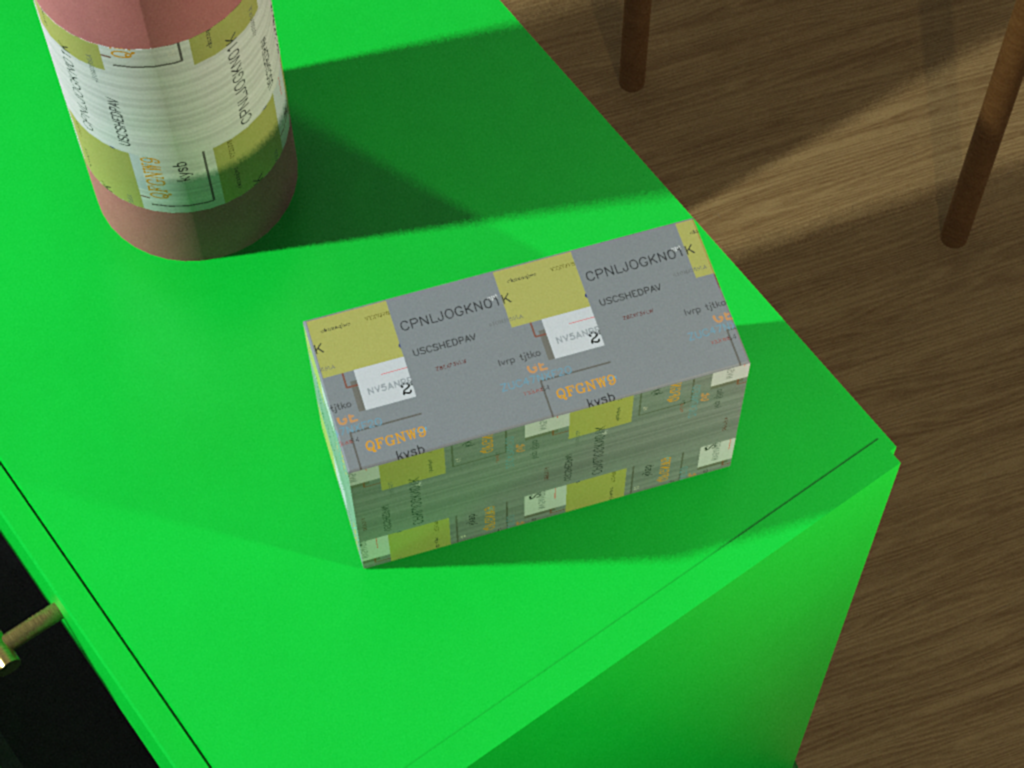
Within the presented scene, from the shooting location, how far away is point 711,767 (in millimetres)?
1153

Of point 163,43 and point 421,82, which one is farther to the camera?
point 421,82

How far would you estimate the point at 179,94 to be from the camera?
859 mm

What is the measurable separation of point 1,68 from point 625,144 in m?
0.279

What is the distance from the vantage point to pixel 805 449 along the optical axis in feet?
3.044

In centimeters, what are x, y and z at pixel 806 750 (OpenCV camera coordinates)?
(27.2, 33.8, 210.4)

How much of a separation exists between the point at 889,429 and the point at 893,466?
1.345 meters

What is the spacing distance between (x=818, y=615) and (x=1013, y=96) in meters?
1.164

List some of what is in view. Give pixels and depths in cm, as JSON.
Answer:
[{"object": "box", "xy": [528, 391], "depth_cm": 83.7}]

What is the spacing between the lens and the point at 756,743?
117.8 centimetres

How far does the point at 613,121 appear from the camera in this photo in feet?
7.923

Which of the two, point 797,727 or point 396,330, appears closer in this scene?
point 396,330

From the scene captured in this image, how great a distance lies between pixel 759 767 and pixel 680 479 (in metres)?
0.361

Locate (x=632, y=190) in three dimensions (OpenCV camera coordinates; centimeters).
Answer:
(5.2, -8.3, 98.4)

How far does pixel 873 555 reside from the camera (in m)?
2.191

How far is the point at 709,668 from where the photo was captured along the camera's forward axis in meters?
0.990

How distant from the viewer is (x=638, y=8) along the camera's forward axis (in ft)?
7.537

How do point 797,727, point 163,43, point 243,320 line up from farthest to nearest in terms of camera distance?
1. point 797,727
2. point 243,320
3. point 163,43
